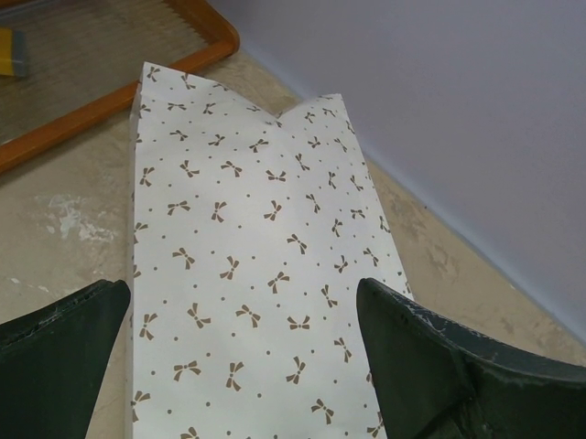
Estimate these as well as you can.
The left/right displacement of the paper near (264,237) relative to the tool tip is 0.013 m to the right.
Along the gripper's pointing direction, the paper lies ahead of the fingertips by 0.115 m.
